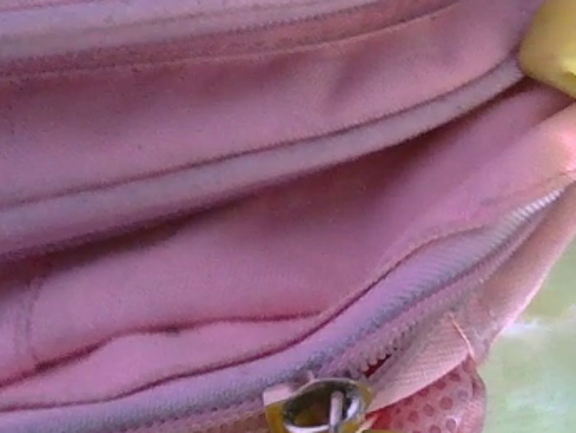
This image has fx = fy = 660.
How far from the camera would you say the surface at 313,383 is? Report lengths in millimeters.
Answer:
The surface at 313,383 sits about 83 millimeters away.
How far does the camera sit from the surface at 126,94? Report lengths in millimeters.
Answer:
Around 96 millimeters.
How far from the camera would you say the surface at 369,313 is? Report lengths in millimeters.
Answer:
Roughly 86 millimeters from the viewpoint.
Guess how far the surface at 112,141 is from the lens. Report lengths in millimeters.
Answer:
97 millimeters from the camera.
